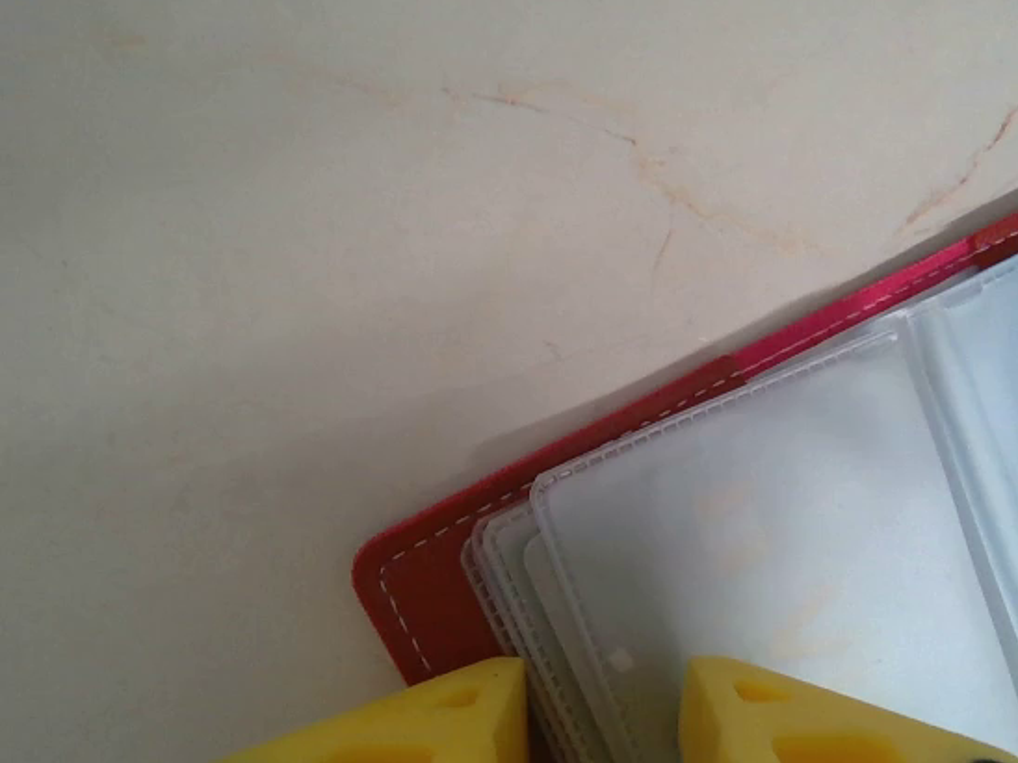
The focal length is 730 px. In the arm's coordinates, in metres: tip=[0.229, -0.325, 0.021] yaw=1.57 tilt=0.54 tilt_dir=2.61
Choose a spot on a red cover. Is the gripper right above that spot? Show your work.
Red cover: at (415, 593)
Where the gripper would land: (599, 682)
Offset right in the picture ≈ -0.023 m
Offset up in the picture ≈ 0.013 m
Picture right, in the arm's axes = (cos(yaw), sin(yaw)) = (cos(1.57), sin(1.57)) = (0.001, 1.000)
Picture up, in the arm's axes = (-sin(yaw), cos(yaw)) = (-1.000, 0.001)
Move = offset right * picture right + offset up * picture up = -0.023 * (0.001, 1.000) + 0.013 * (-1.000, 0.001) = (-0.013, -0.023) m
Target = tip + move = (0.229, -0.325) + (-0.013, -0.023) = (0.216, -0.348) m
Distance to move = sqrt((-0.013)^2 + (-0.023)^2) = 0.026 m
Lined up (within 0.02 m)? 0.026 >= 0.02, so no
